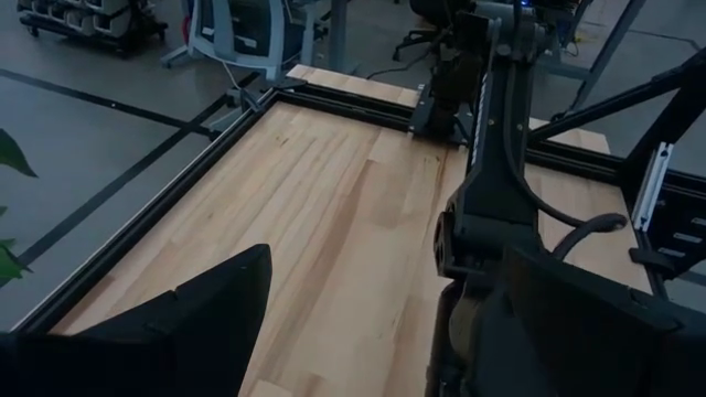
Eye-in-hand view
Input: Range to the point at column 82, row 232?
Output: 1.552 meters
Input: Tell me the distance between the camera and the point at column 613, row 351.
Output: 0.067 meters
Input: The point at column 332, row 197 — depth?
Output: 0.605 meters
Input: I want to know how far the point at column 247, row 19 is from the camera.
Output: 1.618 meters
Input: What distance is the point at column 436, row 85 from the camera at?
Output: 0.672 meters
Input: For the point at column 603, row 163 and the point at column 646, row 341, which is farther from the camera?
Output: The point at column 603, row 163
